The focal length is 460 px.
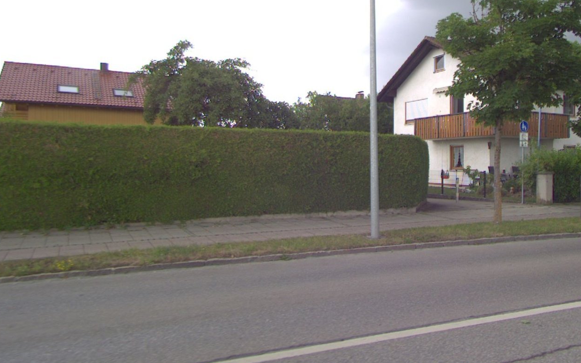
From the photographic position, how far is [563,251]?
793 cm

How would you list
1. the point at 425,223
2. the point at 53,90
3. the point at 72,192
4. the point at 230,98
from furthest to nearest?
the point at 53,90 → the point at 230,98 → the point at 425,223 → the point at 72,192

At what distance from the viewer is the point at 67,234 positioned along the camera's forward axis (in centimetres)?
932

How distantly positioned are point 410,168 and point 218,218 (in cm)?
581

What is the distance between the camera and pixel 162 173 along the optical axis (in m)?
10.0

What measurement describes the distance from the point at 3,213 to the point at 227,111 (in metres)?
8.16

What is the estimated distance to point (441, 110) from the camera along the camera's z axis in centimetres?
2534

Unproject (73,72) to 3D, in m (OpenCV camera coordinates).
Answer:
(-14.89, -7.26, 32.19)

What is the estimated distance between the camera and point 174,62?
17.0 meters

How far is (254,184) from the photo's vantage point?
11.1m

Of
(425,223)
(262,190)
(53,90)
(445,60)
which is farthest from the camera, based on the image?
(53,90)

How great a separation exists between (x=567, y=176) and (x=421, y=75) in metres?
12.1

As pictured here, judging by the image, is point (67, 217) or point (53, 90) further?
point (53, 90)

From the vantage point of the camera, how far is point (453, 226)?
1003cm

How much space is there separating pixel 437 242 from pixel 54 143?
25.0ft

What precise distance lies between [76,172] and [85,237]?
1253 mm

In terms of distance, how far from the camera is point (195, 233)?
30.4 feet

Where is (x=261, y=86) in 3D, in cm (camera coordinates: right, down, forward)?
(-111, -351, 1746)

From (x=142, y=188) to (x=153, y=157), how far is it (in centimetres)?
67

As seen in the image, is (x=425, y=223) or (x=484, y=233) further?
(x=425, y=223)

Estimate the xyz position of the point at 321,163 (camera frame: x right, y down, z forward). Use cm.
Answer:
(81, -45, 1173)

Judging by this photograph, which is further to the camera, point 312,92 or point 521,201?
point 312,92

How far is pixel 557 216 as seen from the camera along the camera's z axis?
11.9 meters
